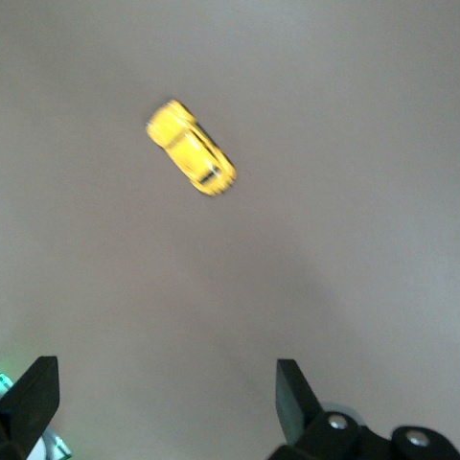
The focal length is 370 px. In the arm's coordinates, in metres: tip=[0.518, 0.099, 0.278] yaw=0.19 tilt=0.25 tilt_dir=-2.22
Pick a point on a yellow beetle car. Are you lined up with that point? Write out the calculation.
Yellow beetle car: pixel (174, 129)
Spot straight below the gripper: (228, 216)
Offset right in the image ≈ -0.053 m
Offset up in the image ≈ 0.097 m
Image right, in the arm's axes = (cos(yaw), sin(yaw)) = (cos(0.19), sin(0.19)) = (0.982, 0.189)
Image up, in the arm's axes = (-sin(yaw), cos(yaw)) = (-0.189, 0.982)
Move = offset right × image right + offset up × image up = -0.053 × (0.982, 0.189) + 0.097 × (-0.189, 0.982) = (-0.070, 0.085) m
Target = tip + move = (0.518, 0.099) + (-0.070, 0.085) = (0.448, 0.184) m
Distance to move = √((-0.070)² + 0.085²) = 0.110 m
Lined up (within 0.02 m)? 0.110 ≥ 0.02, so no
